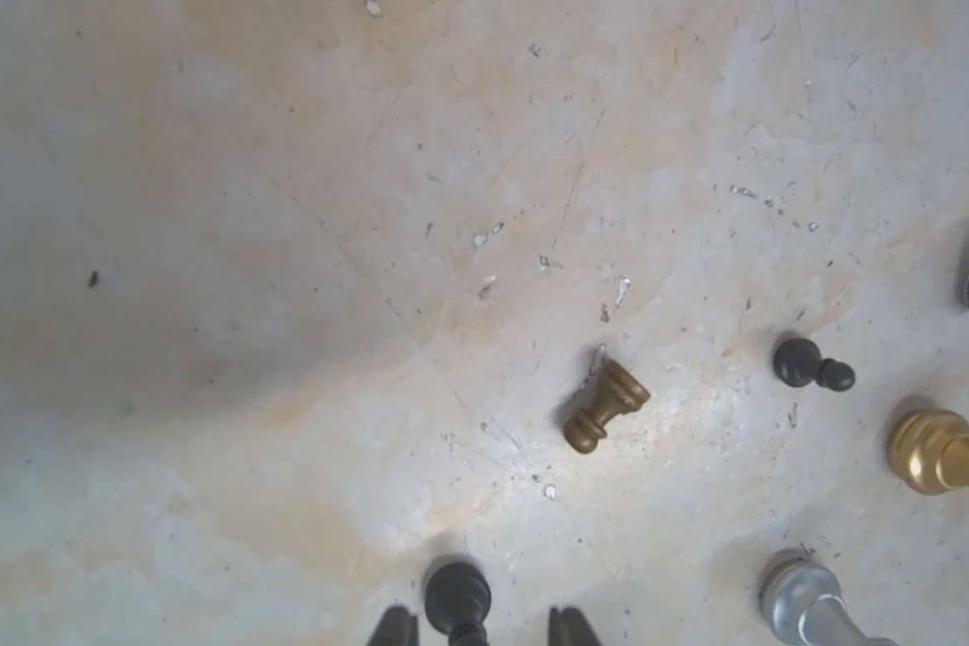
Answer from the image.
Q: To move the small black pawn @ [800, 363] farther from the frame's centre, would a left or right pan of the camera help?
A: Left
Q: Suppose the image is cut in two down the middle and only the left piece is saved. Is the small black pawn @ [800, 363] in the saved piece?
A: No
